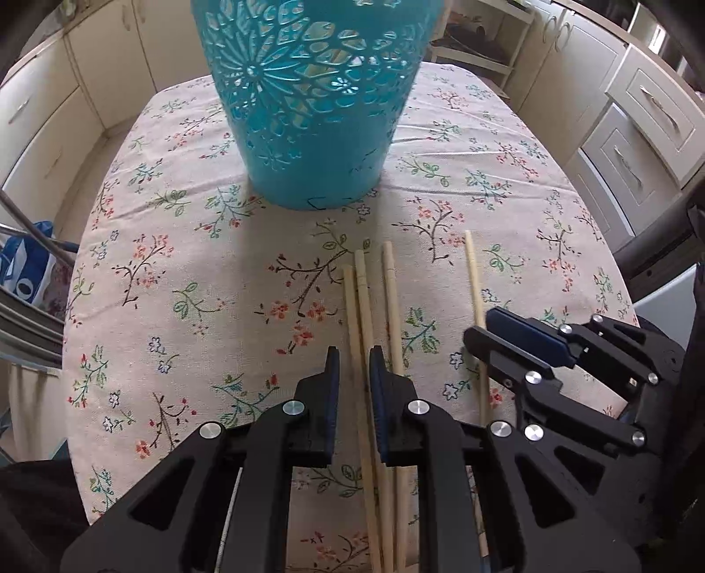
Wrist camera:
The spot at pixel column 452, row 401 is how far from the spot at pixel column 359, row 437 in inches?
2.0 inches

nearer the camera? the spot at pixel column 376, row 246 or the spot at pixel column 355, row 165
the spot at pixel column 355, row 165

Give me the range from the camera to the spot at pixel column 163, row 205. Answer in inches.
6.4 inches

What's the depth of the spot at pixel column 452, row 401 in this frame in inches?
5.0 inches

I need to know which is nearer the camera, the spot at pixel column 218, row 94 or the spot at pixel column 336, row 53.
the spot at pixel column 336, row 53

